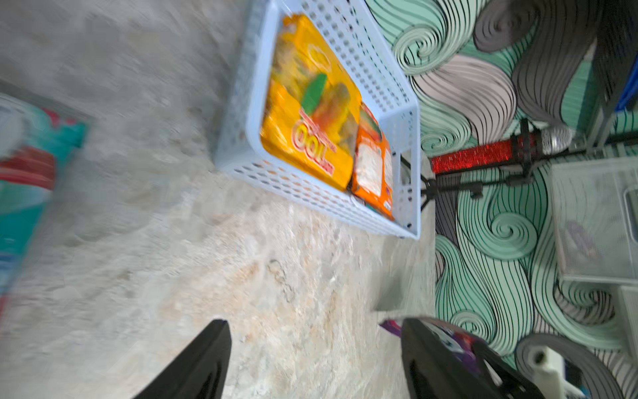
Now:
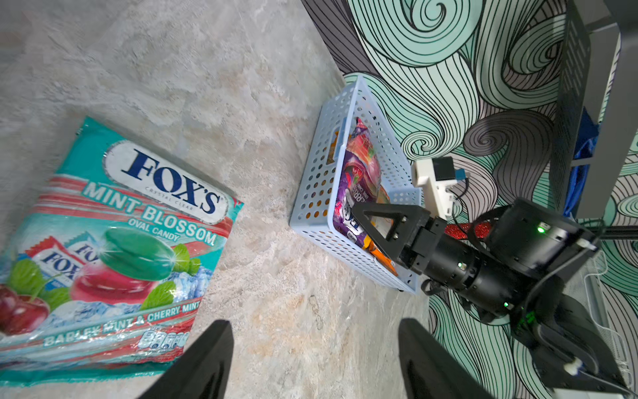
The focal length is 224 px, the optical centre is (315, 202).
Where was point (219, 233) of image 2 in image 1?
[17, 180]
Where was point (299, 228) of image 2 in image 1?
[229, 167]
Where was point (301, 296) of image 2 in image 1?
[253, 264]
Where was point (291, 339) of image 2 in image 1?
[244, 323]
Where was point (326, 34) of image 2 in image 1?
out of view
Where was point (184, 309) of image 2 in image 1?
out of view
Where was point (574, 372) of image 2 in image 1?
out of view
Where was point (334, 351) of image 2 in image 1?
[315, 323]
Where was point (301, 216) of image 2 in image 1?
[226, 146]
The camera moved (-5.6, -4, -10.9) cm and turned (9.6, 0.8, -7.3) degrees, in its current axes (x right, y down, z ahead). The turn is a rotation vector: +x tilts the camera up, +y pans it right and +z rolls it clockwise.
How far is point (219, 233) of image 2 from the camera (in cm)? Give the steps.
In image 1: (17, 180)
Lens distortion: small
Without the rotation = (17, 180) rotated by (-9.6, -0.8, 7.3) degrees = (16, 179)
Disparity in x = 16 − 219 = -203 px
Pixels from centre = 16 − 315 = -299 px
Depth = (focal length × move right − pixels from centre × move ahead) ÷ disparity = (224 × (-5.6) − (-299) × (-10.9)) ÷ (-203) = (-1254.4 − 3259.1) ÷ (-203) = -4513.5 ÷ (-203) = 22.2 cm
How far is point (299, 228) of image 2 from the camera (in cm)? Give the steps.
In image 1: (229, 167)
Lens distortion: small
Without the rotation = (229, 167) rotated by (-9.6, -0.8, 7.3) degrees = (230, 194)
Disparity in x = 230 − 299 = -69 px
Pixels from centre = 230 − 315 = -85 px
Depth = (focal length × move right − pixels from centre × move ahead) ÷ disparity = (224 × (-5.6) − (-85) × (-10.9)) ÷ (-69) = (-1254.4 − 926.5) ÷ (-69) = -2180.9 ÷ (-69) = 31.6 cm
